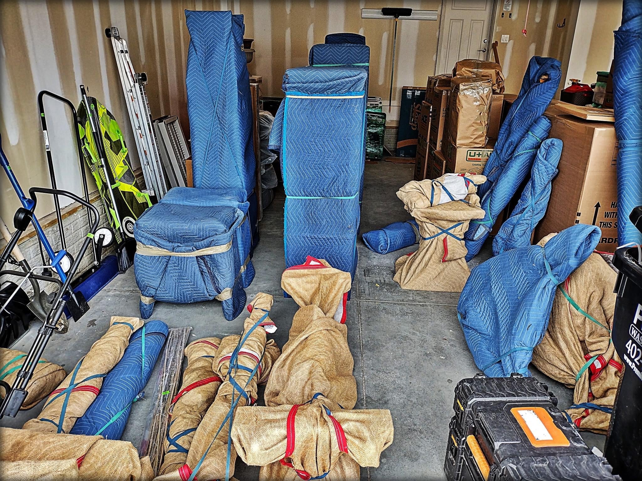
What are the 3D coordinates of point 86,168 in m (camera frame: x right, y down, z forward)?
(-1.74, -0.54, 3.36)

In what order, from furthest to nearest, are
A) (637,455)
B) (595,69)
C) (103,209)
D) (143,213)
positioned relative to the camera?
(595,69) → (103,209) → (143,213) → (637,455)

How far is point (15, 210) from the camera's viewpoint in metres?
2.68

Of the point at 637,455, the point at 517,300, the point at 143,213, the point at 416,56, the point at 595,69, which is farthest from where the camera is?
the point at 416,56

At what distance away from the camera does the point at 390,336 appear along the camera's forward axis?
2818mm

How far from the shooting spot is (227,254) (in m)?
2.78

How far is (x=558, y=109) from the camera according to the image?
3439 mm

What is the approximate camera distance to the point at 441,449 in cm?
202

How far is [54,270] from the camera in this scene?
2.35 meters

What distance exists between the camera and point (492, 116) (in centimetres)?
449

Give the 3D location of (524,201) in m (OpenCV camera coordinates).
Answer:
(1.55, -0.29, 3.44)

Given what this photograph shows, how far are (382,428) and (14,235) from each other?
166cm

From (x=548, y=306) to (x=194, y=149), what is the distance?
2575mm

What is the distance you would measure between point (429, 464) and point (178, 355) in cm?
142

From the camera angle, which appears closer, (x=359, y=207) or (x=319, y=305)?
(x=319, y=305)

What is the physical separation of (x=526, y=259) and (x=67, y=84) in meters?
3.15

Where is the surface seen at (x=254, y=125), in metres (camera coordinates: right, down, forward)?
(-0.60, -1.05, 4.11)

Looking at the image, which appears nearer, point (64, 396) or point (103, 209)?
point (64, 396)

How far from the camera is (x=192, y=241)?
2.75 metres

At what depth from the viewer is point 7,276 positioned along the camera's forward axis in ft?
8.42

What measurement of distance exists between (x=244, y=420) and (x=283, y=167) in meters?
1.76

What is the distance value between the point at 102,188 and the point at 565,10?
7053 millimetres

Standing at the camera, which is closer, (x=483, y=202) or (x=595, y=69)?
(x=483, y=202)
